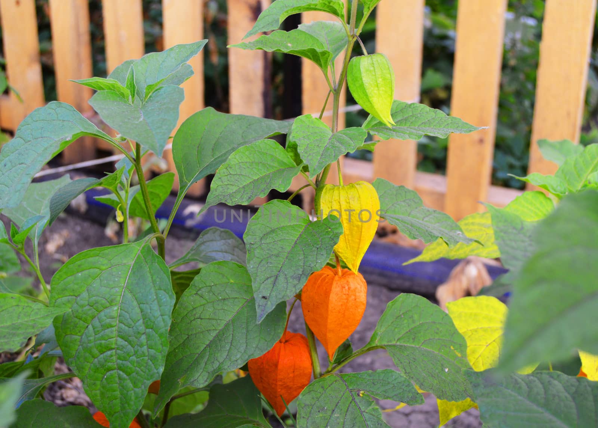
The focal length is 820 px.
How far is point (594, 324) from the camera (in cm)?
29.7
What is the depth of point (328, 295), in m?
0.474
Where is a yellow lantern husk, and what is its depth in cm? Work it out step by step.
Location: (351, 217)
Edge pixels: (345, 185), (356, 271)
Apparent size = √((356 - 345)² + (271 - 185)²) = 87 px
Physical size ≈ 5.0 cm
Depth = focal length · physical size / apparent size = 820 · 5.0 / 87 = 47.1 cm
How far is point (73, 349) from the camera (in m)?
0.459
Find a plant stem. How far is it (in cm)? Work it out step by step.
Location: (148, 200)
Edge pixels: (136, 142), (163, 259)
Apparent size = √((163 - 136)² + (259 - 142)²) = 120 px
Physical size ≈ 7.2 cm
Depth = focal length · physical size / apparent size = 820 · 7.2 / 120 = 49.2 cm
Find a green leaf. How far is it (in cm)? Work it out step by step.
Location: (216, 329)
Edge pixels: (154, 412), (250, 278)
Apparent size = √((250 - 154)² + (412 - 278)²) = 165 px
Physical size ≈ 9.5 cm
Depth = focal length · physical size / apparent size = 820 · 9.5 / 165 = 47.2 cm
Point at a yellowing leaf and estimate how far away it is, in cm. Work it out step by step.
Location: (462, 249)
Edge pixels: (405, 263), (493, 230)
Apparent size = √((493 - 405)² + (263 - 230)²) = 94 px
Physical size ≈ 6.8 cm
Depth = focal length · physical size / apparent size = 820 · 6.8 / 94 = 59.3 cm
